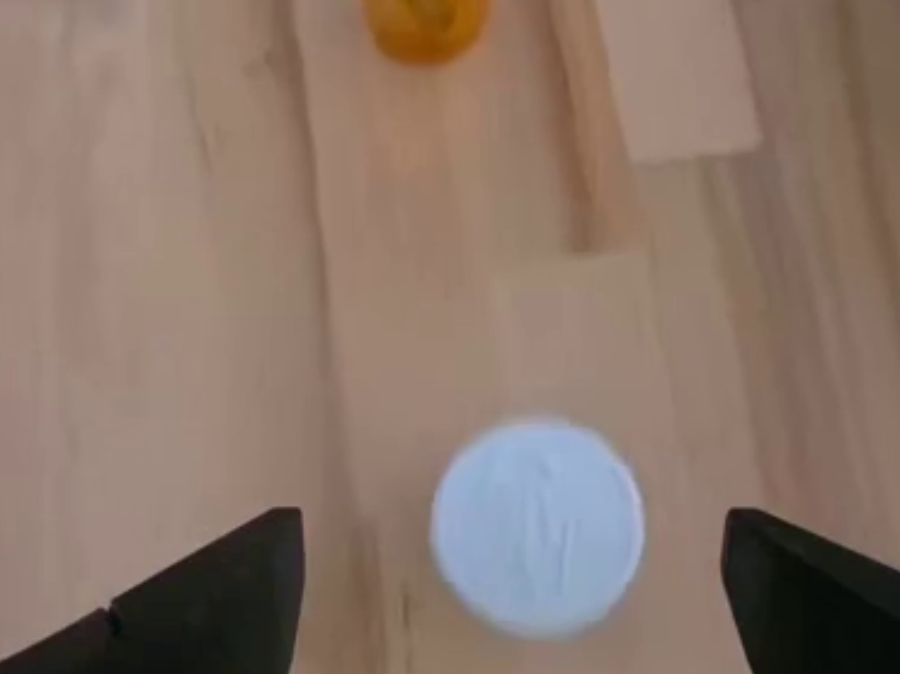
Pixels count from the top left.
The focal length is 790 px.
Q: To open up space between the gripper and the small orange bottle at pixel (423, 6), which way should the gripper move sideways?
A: right
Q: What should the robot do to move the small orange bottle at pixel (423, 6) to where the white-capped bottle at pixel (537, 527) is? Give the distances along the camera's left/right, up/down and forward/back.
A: right: 2.2cm, down: 13.0cm, back: 7.3cm
